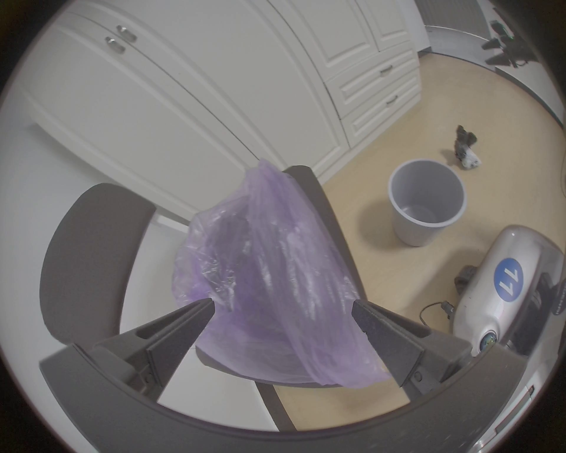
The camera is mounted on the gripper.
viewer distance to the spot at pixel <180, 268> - 220 millimetres.
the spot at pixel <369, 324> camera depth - 67 millimetres.
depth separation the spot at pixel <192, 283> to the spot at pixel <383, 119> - 431 millimetres.
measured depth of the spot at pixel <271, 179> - 223 millimetres.
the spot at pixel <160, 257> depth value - 579 millimetres.
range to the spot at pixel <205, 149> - 463 millimetres.
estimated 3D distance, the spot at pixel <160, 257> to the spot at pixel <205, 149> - 515 millimetres.
